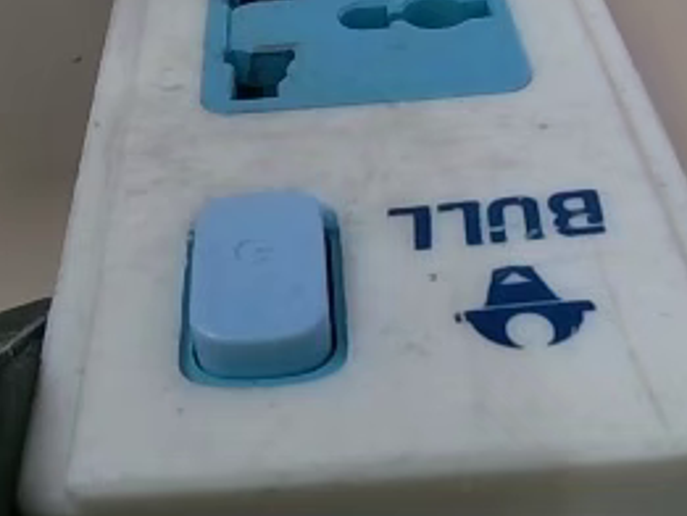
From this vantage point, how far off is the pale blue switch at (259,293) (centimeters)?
7.8 cm, roughly.
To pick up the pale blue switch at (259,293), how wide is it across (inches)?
I'd put it at 0.4 in.
